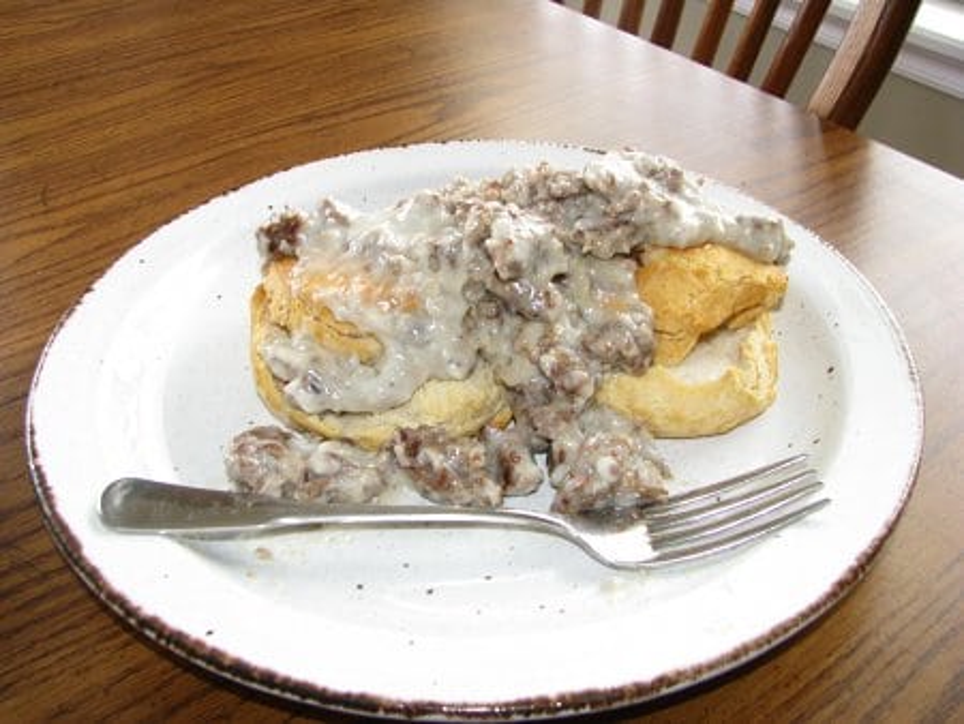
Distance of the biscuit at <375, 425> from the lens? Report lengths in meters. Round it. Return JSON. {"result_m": 0.43}
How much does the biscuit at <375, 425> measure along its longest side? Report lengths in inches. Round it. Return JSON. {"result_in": 3}
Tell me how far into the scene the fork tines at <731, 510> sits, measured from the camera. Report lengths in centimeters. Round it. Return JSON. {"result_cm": 40}
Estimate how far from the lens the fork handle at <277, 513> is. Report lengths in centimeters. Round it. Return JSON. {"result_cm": 39}
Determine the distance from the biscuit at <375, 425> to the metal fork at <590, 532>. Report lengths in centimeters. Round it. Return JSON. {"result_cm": 7}
